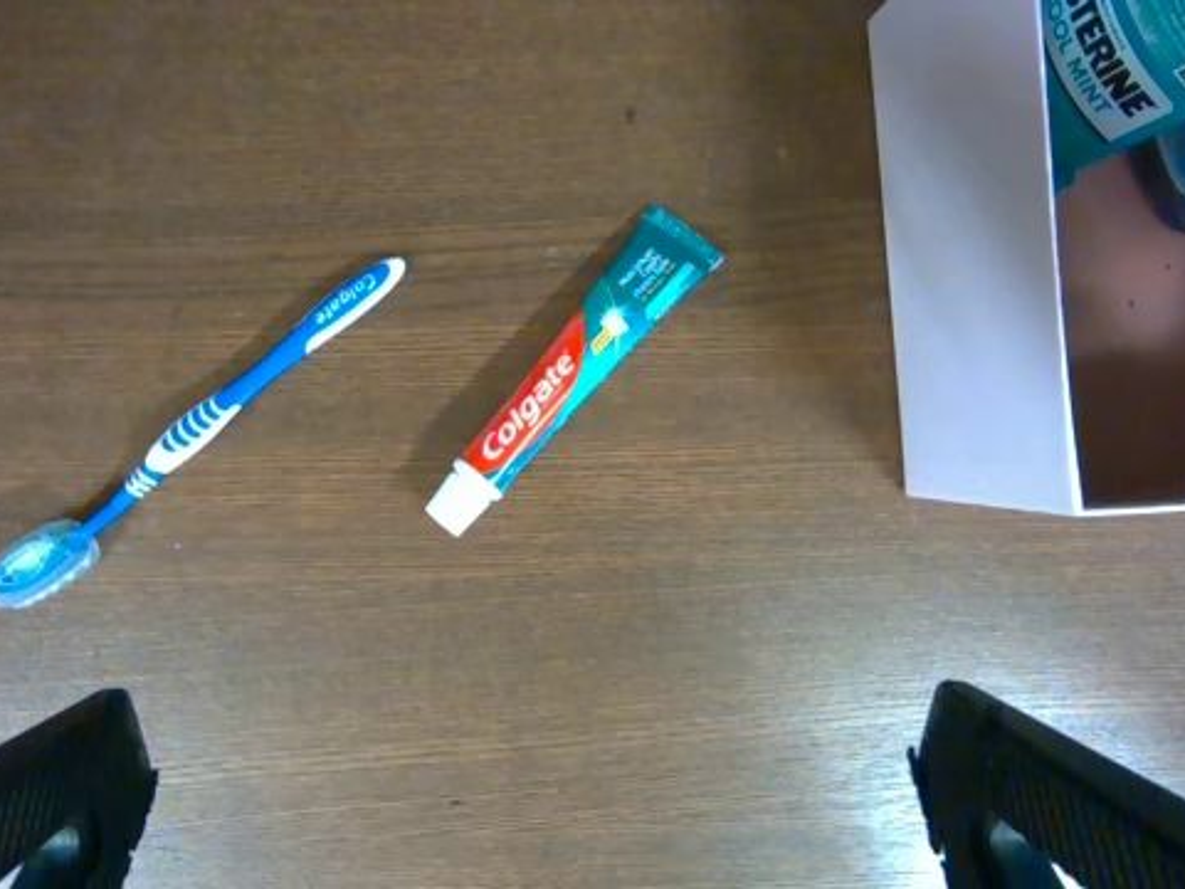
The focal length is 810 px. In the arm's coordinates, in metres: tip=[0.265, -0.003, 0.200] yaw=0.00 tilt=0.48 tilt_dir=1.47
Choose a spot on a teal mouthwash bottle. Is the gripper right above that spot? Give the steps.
Teal mouthwash bottle: pixel (1161, 62)
Spot straight below the gripper: (505, 548)
Gap right in the image ≈ 0.173 m
Gap up in the image ≈ 0.142 m
Image right, in the arm's axes = (cos(yaw), sin(yaw)) = (cos(0.00), sin(0.00)) = (1.000, 0.000)
Image up, in the arm's axes = (-sin(yaw), cos(yaw)) = (0.000, 1.000)
Move = gap right × image right + gap up × image up = 0.173 × (1.000, 0.000) + 0.142 × (0.000, 1.000) = (0.173, 0.142) m
Goal = tip + move = (0.265, -0.003) + (0.173, 0.142) = (0.438, 0.139) m
Length of the move = √(0.173² + 0.142²) = 0.224 m
Lined up (within 0.02 m)? 0.224 ≥ 0.02, so no
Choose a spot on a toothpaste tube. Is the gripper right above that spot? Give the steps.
Toothpaste tube: pixel (667, 260)
Spot straight below the gripper: (505, 548)
Gap right in the image ≈ 0.059 m
Gap up in the image ≈ 0.109 m
Image right, in the arm's axes = (cos(yaw), sin(yaw)) = (cos(0.00), sin(0.00)) = (1.000, 0.000)
Image up, in the arm's axes = (-sin(yaw), cos(yaw)) = (0.000, 1.000)
Move = gap right × image right + gap up × image up = 0.059 × (1.000, 0.000) + 0.109 × (0.000, 1.000) = (0.059, 0.109) m
Goal = tip + move = (0.265, -0.003) + (0.059, 0.109) = (0.324, 0.106) m
Length of the move = √(0.059² + 0.109²) = 0.124 m
Lined up (within 0.02 m)? 0.124 ≥ 0.02, so no
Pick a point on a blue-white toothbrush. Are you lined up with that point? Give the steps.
Blue-white toothbrush: pixel (48, 559)
Spot straight below the gripper: (505, 548)
Gap right in the image ≈ -0.161 m
Gap up in the image ≈ -0.004 m
Image right, in the arm's axes = (cos(yaw), sin(yaw)) = (cos(0.00), sin(0.00)) = (1.000, 0.000)
Image up, in the arm's axes = (-sin(yaw), cos(yaw)) = (0.000, 1.000)
Move = gap right × image right + gap up × image up = -0.161 × (1.000, 0.000) + (-0.004) × (0.000, 1.000) = (-0.161, -0.004) m
Goal = tip + move = (0.265, -0.003) + (-0.161, -0.004) = (0.104, -0.007) m
Length of the move = √((-0.161)² + (-0.004)²) = 0.161 m
Lined up (within 0.02 m)? 0.161 ≥ 0.02, so no
